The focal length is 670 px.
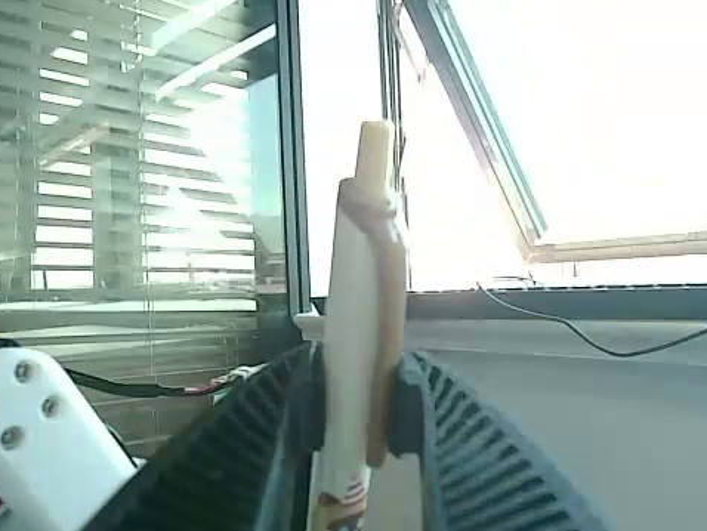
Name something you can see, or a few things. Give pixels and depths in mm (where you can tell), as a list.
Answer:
- dark-framed window (484,101)
- thin dark cable (617,354)
- sill (679,343): 447 mm

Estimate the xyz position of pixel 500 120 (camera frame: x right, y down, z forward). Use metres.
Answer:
(0.228, -0.225, 1.013)

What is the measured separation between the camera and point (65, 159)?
70.6cm

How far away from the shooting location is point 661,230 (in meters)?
0.881

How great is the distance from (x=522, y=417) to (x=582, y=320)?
131mm

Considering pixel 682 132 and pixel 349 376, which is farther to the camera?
pixel 682 132

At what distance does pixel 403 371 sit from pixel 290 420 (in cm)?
2.3

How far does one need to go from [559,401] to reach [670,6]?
1.682 feet

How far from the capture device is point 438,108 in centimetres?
100.3

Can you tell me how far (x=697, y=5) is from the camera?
0.740 metres

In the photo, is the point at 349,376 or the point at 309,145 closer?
the point at 349,376

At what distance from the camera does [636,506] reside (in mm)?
514

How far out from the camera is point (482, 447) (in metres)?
0.098

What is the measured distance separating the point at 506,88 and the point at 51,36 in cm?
61.3

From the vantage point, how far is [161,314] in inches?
29.86

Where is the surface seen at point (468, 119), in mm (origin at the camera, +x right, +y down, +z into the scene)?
(178, -228, 1017)

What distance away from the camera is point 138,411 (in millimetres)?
735

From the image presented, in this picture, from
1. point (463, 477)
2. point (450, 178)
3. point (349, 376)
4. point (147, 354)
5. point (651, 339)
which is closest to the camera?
point (463, 477)
